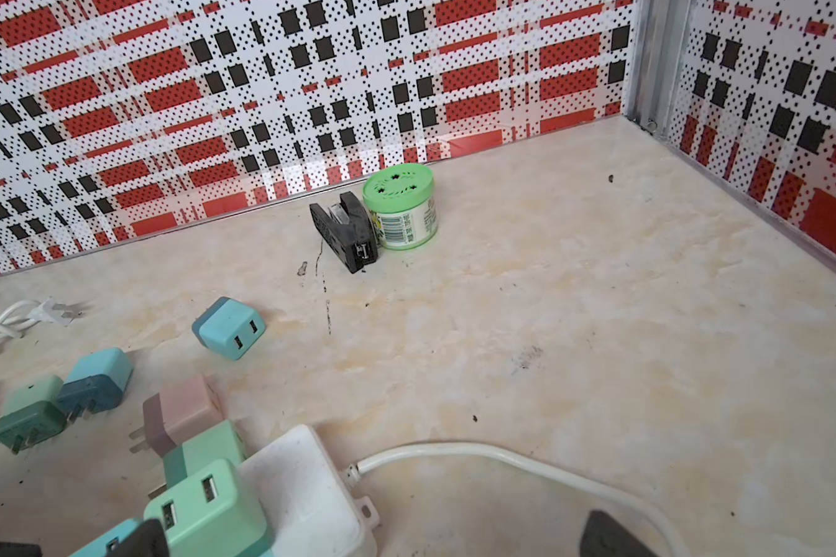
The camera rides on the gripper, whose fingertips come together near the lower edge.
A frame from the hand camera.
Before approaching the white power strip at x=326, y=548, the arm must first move 1.9 cm to the left and 9.7 cm down.
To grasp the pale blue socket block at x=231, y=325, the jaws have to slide left.
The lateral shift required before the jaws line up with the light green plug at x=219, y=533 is 6.3 cm to the left.
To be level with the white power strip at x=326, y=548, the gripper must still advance 6.6 cm.
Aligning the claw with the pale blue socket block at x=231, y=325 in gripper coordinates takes 11.0 cm to the left and 8.1 cm down.
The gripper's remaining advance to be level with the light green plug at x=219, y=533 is 5.7 cm.
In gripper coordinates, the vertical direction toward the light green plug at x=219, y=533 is down.
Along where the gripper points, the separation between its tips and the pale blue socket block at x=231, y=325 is 23.9 cm.
